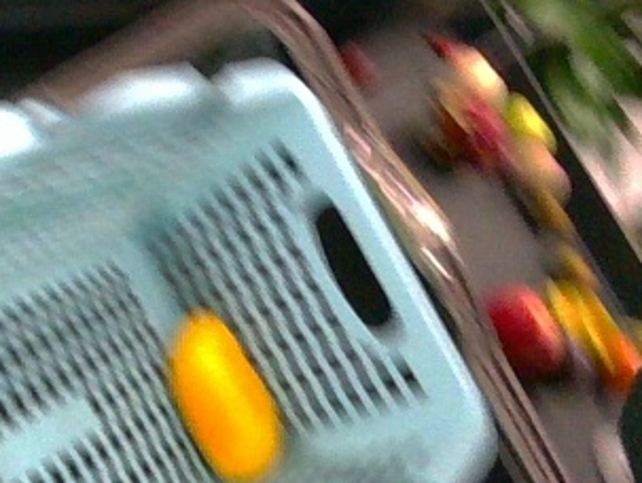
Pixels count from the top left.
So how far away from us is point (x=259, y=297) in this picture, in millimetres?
609 millimetres
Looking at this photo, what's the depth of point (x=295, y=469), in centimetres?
61.2 centimetres
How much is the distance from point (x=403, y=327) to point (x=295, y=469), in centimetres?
14.0 centimetres
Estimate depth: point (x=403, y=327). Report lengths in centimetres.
55.9 centimetres
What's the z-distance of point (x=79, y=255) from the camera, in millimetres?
567 millimetres
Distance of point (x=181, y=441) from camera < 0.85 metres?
Yes
